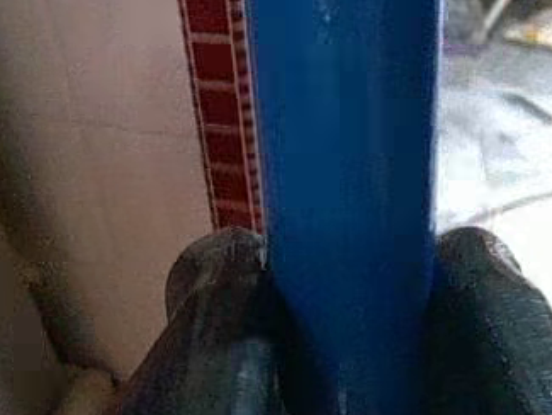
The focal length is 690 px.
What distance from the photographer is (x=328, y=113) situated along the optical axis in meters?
0.068

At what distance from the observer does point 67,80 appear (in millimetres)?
844

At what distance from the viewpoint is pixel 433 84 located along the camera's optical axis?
7.1 cm

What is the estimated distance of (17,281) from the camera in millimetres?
921

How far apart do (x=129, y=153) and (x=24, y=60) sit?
172 millimetres

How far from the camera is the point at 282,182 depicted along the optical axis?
2.88 inches

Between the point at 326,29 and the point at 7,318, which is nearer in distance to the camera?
the point at 326,29

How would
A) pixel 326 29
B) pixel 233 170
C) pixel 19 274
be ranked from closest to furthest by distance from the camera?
pixel 326 29 → pixel 233 170 → pixel 19 274

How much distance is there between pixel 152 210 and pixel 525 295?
2.735 feet

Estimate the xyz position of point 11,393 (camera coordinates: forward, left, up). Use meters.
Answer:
(0.925, 0.355, -0.249)

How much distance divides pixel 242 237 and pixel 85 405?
3.413ft

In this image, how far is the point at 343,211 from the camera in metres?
0.071

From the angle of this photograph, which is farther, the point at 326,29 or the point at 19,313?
the point at 19,313

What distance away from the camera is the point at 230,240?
0.086m

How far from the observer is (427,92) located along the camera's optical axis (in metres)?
0.070

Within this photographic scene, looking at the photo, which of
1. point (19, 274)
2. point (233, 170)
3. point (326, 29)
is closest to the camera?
point (326, 29)

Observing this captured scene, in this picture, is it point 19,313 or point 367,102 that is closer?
point 367,102

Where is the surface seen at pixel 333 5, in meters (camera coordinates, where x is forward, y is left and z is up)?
(0.065, -0.005, 0.019)

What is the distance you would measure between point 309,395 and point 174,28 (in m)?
0.691

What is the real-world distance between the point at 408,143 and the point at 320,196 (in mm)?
10

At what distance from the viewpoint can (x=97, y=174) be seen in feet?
2.948

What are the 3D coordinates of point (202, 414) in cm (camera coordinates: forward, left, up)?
(6.0, 0.6, -1.8)

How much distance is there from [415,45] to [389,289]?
0.084 ft
